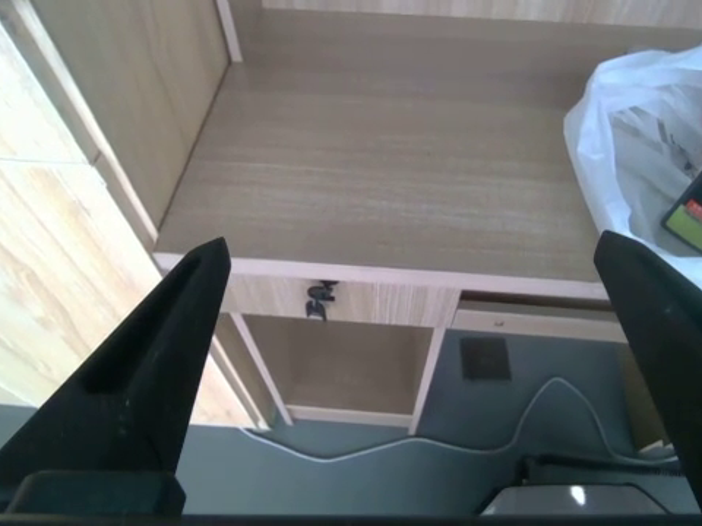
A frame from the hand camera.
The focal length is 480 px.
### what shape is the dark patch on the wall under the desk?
roughly square

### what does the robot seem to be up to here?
maybe reaching toward a desk drawer

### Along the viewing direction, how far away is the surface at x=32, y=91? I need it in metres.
~0.353 meters

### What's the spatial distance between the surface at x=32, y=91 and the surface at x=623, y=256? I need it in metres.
~0.395 meters

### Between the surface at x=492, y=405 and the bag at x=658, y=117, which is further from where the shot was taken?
the surface at x=492, y=405

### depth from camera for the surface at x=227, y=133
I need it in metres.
~0.585 meters

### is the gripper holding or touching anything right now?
no, its jaws are open and don't seem to be holding anything.

